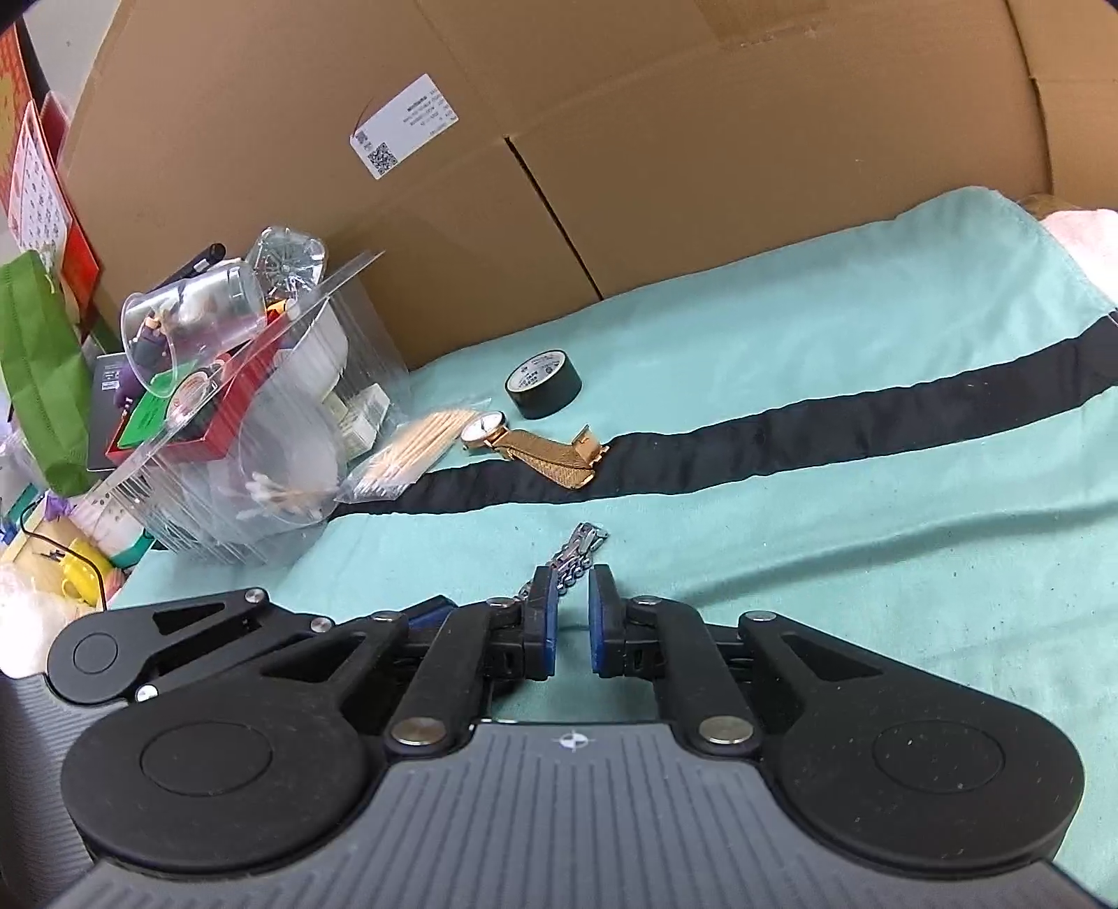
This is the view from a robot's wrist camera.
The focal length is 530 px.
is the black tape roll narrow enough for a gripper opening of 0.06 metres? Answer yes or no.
yes
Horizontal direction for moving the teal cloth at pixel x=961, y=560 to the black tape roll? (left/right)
left
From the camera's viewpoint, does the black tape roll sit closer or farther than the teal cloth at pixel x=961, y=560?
farther
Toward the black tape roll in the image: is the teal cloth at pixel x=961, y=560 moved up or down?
up
